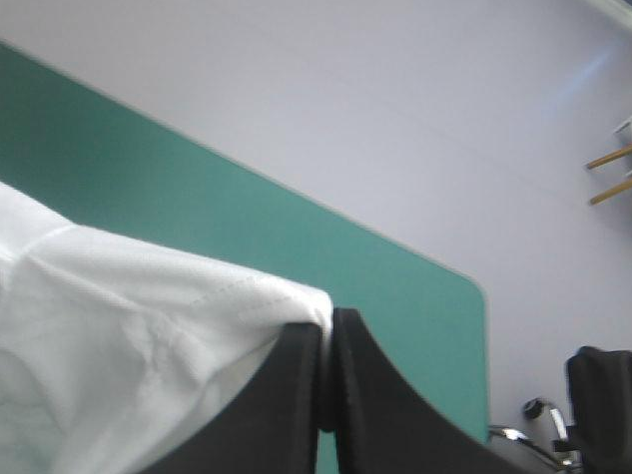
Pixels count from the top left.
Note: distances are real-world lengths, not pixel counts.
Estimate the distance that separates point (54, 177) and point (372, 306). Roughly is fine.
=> 41 cm
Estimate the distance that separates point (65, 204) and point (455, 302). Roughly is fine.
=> 52 cm
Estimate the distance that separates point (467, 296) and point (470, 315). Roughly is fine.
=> 3 cm
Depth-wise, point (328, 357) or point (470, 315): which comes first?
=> Point (328, 357)
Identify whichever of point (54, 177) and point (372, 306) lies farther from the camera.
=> Point (372, 306)
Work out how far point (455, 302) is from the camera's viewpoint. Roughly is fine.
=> 72 cm
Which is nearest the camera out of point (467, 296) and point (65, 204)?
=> Point (65, 204)
